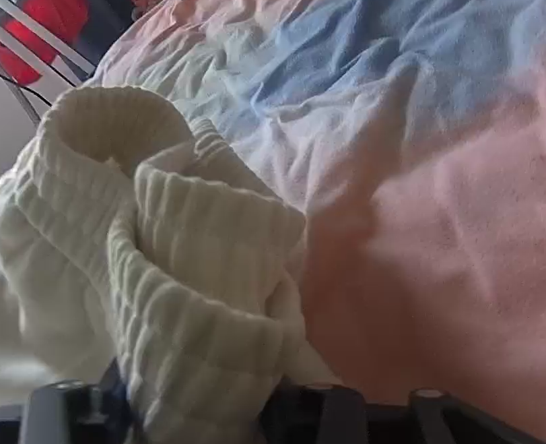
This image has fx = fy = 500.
[request] Check which of point column 538, row 5 and point column 472, row 4 is farther from the camera.
[reply] point column 472, row 4
[request] Check which of point column 450, row 21 and point column 394, row 207 is farther from the camera.
[reply] point column 450, row 21
[request] Check which of point column 30, row 72 and point column 169, row 394 is farther from the camera.
[reply] point column 30, row 72
[request] Work out how far point column 423, row 340 is from the camera's viewpoint.
[reply] approximately 18 centimetres
[request] What's the as-the-crow-flies distance from point column 169, row 394 to point column 423, row 340?
[reply] approximately 12 centimetres
